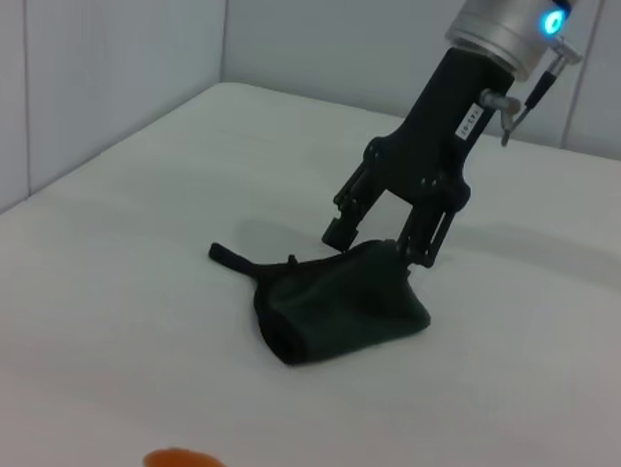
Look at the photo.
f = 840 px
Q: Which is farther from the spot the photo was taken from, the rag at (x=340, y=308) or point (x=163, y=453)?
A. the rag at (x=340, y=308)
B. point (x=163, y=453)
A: A
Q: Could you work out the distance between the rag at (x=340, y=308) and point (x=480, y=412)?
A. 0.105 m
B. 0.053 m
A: A
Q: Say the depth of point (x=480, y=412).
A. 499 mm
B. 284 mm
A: A
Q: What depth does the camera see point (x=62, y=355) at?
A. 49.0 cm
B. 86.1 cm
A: A
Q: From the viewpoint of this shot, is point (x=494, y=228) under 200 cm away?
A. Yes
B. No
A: A
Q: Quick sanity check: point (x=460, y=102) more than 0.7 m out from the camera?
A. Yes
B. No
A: B
